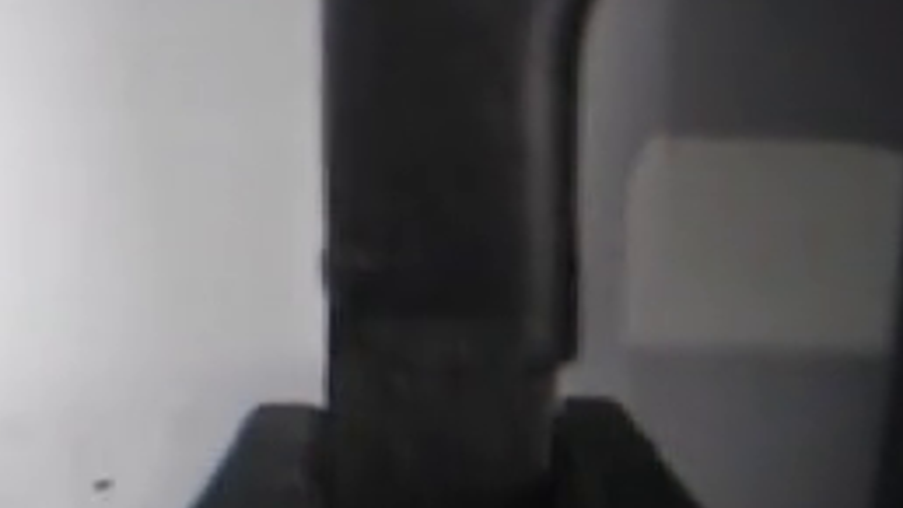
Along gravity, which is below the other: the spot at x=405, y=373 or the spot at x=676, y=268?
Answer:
spot at x=676, y=268
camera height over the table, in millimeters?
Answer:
126
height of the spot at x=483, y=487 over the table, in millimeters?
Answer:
36
